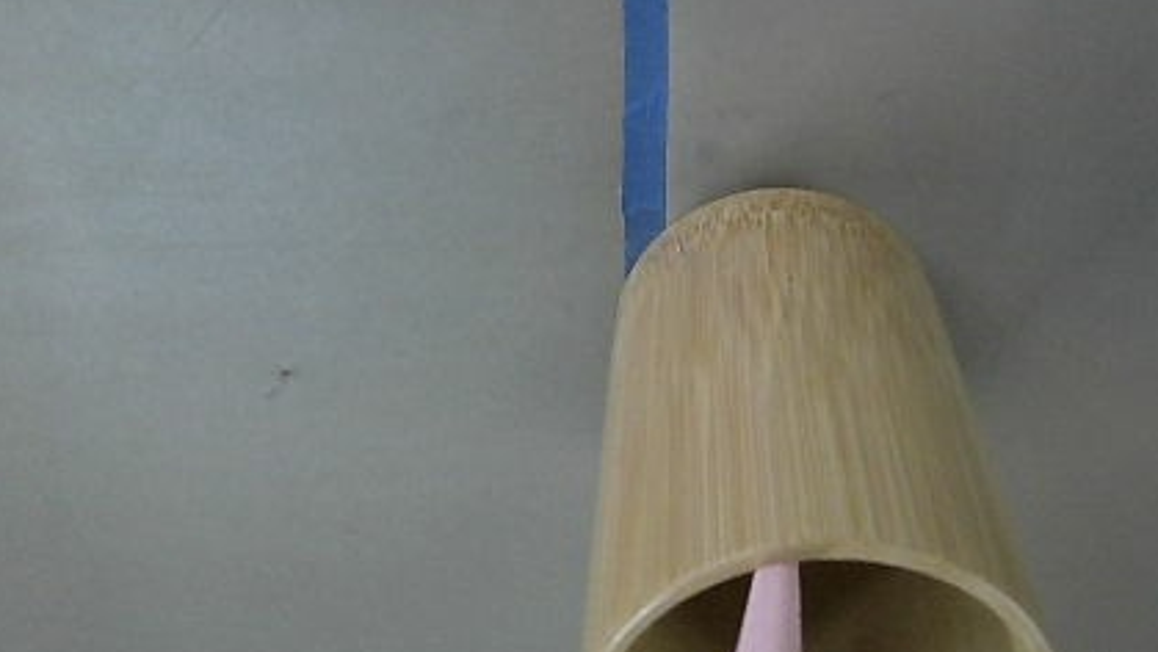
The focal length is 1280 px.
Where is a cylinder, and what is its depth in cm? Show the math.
Position in the image: (786, 404)
Edge pixels: (586, 614), (990, 481)
Size in pixels = √((990 − 586)² + (614 − 481)²) = 425 px
Actual size ≈ 7.5 cm
Depth = focal length × actual size / size in pixels = 1280 × 7.5 / 425 = 22.6 cm
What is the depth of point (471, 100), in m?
0.295
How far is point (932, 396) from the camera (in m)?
0.246
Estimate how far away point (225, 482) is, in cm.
34.5
